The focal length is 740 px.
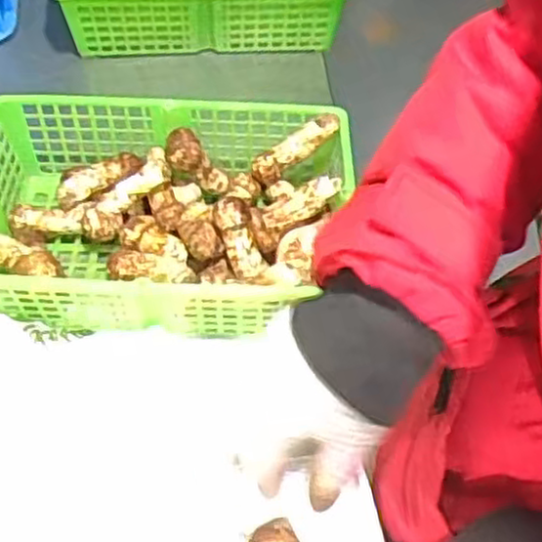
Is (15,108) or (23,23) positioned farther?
(23,23)

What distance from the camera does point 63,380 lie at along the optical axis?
662 millimetres

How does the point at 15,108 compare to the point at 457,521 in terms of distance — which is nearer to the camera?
the point at 457,521

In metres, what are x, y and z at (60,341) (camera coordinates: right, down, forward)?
(-0.191, 0.063, 0.668)

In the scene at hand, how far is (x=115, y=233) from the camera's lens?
2.249 ft

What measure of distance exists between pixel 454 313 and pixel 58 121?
20.01 inches

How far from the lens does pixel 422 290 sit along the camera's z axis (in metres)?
0.34

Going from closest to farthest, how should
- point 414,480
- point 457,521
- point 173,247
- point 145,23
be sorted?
1. point 457,521
2. point 414,480
3. point 173,247
4. point 145,23

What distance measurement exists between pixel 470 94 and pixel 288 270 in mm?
263

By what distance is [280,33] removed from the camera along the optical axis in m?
0.85

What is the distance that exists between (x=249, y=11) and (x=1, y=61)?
1.085 ft

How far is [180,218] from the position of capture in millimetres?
697

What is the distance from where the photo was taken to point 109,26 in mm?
842

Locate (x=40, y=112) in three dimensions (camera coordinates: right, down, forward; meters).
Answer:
(-0.228, -0.156, 0.719)

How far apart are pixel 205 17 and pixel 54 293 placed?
0.39m

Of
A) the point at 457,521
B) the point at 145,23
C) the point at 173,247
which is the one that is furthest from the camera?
the point at 145,23

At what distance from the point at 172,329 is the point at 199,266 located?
0.06 meters

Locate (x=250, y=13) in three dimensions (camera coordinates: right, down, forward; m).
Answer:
(-0.023, -0.289, 0.814)

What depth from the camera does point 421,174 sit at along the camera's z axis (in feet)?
1.19

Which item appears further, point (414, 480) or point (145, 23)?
point (145, 23)

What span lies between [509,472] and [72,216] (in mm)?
487

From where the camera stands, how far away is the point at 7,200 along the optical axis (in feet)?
2.36

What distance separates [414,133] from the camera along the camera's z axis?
0.40 meters
